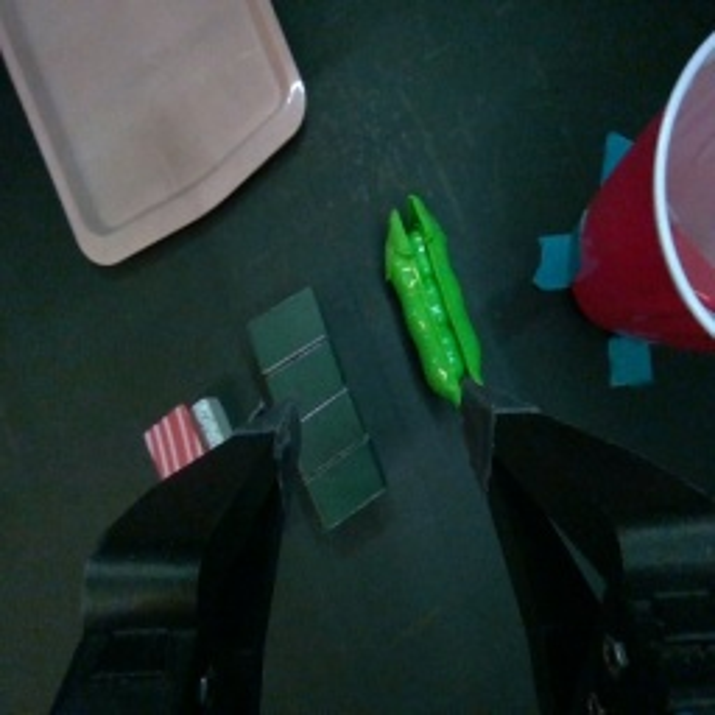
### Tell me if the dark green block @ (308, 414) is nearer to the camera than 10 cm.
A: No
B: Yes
A

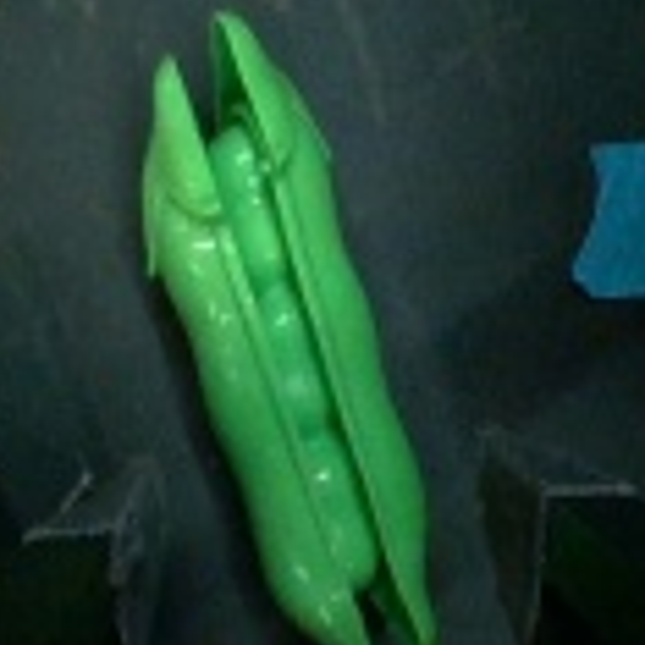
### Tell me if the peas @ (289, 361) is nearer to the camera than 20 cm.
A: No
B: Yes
B

